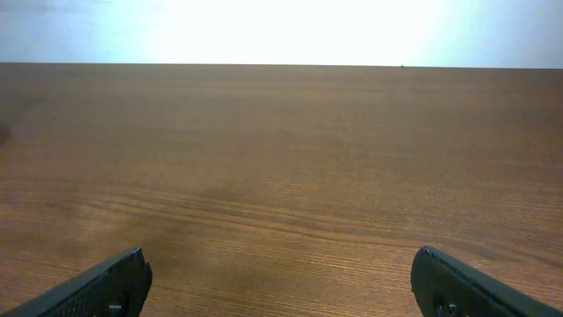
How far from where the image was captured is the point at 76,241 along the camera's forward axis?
0.29 meters

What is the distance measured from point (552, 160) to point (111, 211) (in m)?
0.52

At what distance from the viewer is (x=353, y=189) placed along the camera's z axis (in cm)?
32.3

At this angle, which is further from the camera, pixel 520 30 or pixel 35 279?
pixel 520 30

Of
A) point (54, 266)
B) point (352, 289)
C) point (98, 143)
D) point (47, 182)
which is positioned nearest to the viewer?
point (352, 289)

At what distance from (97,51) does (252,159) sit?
21.72 inches

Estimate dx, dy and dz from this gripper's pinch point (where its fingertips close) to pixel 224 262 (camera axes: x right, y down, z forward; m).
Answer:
(-0.050, 0.062, 0.168)

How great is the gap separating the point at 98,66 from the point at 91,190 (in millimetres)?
456

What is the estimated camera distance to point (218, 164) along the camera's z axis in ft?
1.22

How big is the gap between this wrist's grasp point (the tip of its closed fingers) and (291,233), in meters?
0.19

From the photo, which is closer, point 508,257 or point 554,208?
point 508,257

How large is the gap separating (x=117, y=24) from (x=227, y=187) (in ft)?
1.69

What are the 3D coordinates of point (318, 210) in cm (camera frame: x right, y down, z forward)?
(4.2, 5.6, 30.2)

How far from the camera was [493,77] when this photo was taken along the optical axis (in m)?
0.51

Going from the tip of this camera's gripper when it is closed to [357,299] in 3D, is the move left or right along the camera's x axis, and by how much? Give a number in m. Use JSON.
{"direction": "right", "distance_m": 0.064}

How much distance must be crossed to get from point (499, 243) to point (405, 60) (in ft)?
1.34

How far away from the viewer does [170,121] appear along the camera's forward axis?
461 mm

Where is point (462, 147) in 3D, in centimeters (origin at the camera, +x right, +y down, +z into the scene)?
(23.7, -1.3, 36.7)

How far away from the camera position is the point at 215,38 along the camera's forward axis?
0.60m

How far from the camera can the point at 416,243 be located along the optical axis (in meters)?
0.27

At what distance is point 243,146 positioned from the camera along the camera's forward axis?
39.7cm

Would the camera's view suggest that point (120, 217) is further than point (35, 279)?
Yes

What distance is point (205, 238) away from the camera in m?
0.28

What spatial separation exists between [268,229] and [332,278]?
78mm

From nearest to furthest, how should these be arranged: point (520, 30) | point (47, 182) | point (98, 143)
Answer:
point (47, 182) < point (98, 143) < point (520, 30)

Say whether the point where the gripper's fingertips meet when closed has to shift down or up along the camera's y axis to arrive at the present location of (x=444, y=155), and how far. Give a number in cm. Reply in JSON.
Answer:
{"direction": "up", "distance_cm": 3.8}

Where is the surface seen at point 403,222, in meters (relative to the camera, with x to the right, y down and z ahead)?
(0.125, 0.065, 0.285)
